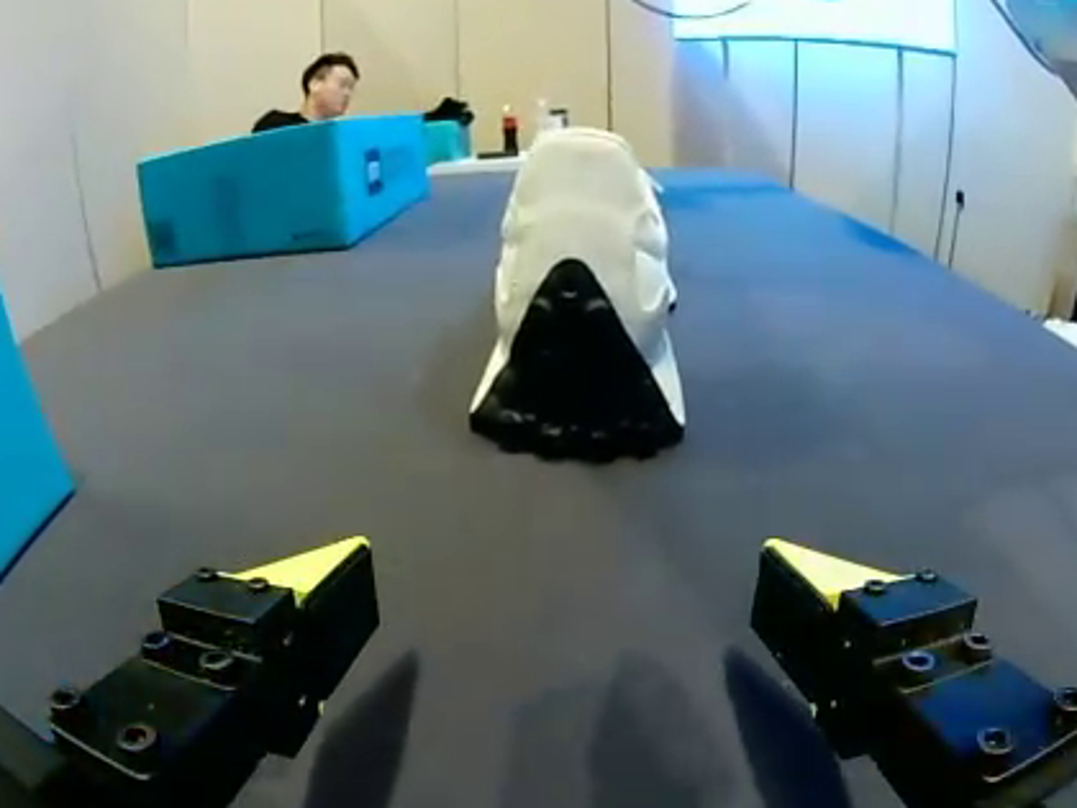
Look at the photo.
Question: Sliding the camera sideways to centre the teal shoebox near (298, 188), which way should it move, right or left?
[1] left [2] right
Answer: [1] left

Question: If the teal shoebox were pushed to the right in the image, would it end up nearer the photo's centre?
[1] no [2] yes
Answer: [2] yes

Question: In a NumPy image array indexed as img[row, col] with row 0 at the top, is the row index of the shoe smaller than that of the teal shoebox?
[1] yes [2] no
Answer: [2] no

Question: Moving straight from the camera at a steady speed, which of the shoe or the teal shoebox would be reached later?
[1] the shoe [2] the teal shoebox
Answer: [2] the teal shoebox

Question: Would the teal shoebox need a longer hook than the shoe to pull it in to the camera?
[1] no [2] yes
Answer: [2] yes

